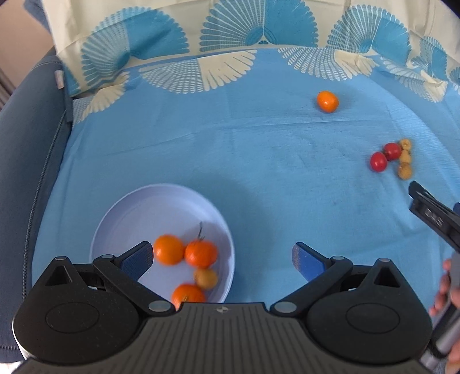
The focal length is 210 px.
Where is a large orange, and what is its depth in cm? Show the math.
Position in the image: (200, 252)
Endpoints: (185, 251), (217, 256)
Size in the image = √((217 - 185)² + (256 - 251)²) = 32 px
Actual size ≈ 3.6 cm
Depth = focal length · actual size / size in the image = 210 · 3.6 / 32 = 23.6 cm
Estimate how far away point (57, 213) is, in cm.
29.4
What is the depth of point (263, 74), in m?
0.368
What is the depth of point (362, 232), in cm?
23.8
